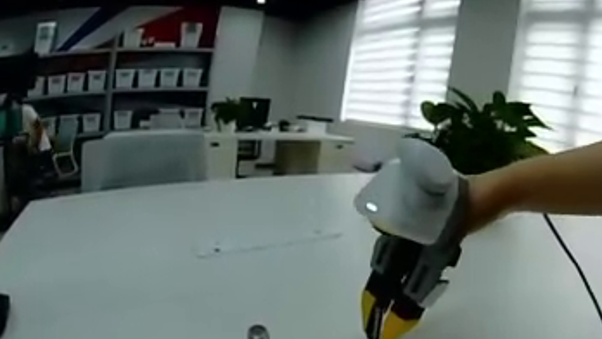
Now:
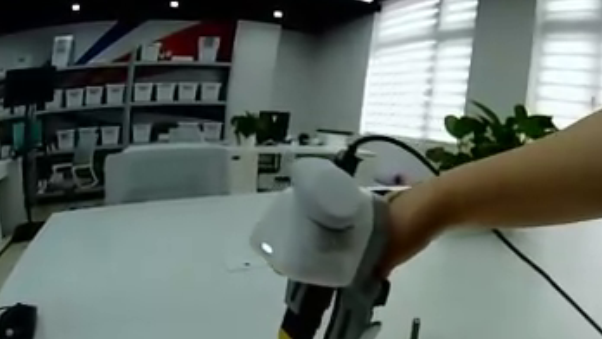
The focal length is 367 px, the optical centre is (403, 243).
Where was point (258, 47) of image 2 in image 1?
[241, 33]
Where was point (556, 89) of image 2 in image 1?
[538, 78]
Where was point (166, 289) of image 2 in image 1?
[142, 276]
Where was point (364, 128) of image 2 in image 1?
[344, 115]
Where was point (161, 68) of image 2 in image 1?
[143, 54]
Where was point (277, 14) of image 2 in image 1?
[260, 0]
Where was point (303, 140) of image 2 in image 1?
[283, 127]
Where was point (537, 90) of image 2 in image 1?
[519, 79]
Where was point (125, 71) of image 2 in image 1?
[107, 58]
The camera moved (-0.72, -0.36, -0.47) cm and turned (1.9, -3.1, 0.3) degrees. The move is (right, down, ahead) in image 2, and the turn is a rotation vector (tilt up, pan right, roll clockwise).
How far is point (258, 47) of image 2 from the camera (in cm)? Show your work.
Match in image 1: (241, 33)
Lens distortion: too large to triangulate
Estimated depth ≈ 488.7 cm
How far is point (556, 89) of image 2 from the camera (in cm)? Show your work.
Match in image 1: (538, 78)
Lens distortion: too large to triangulate
Estimated depth ≈ 259.2 cm
